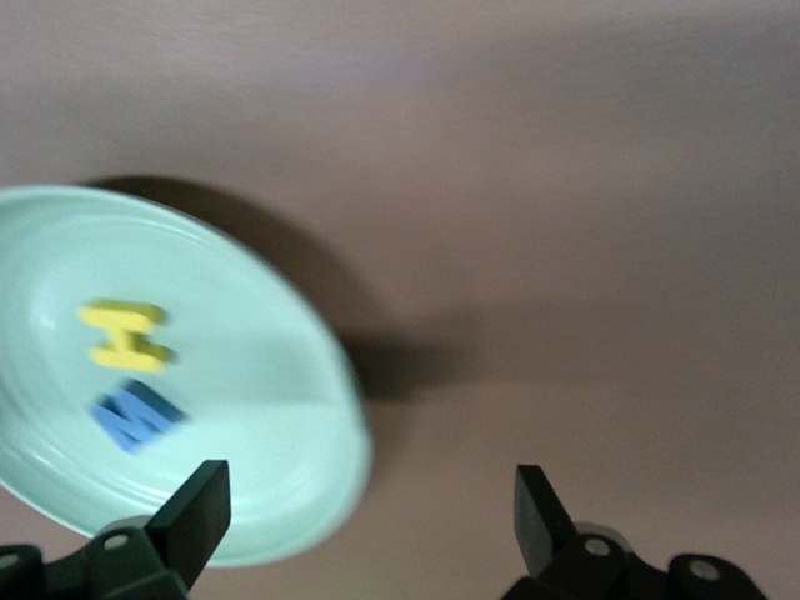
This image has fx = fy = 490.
- TCP correction for the green plate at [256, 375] (cm; positive means right and up): -6, 3
- the green plate depth along approach from the jaw tips (cm): 6
